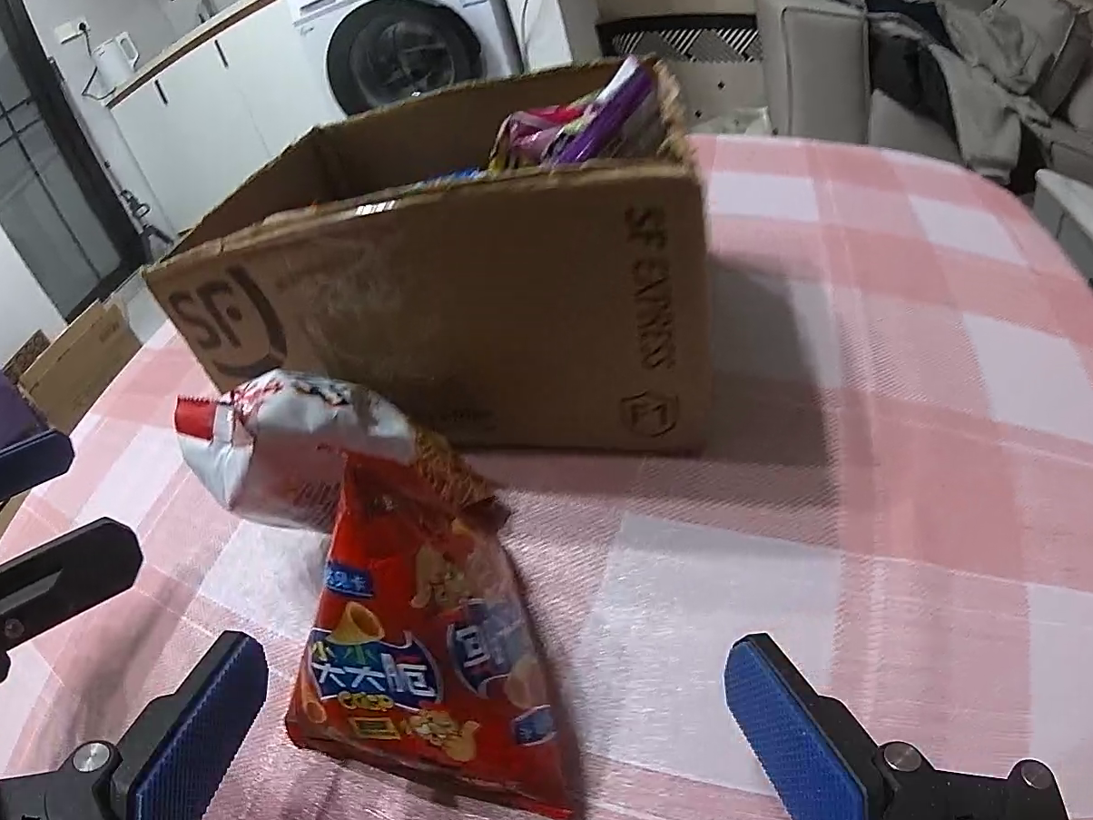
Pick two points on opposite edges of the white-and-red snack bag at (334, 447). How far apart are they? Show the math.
Physical span ≈ 5.2 cm
Endpoints: (319, 530), (347, 383)
Apparent span = √((347 - 319)² + (530 - 383)²) = 150 px
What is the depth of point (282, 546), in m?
0.247
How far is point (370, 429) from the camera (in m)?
0.181
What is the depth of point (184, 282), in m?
0.205
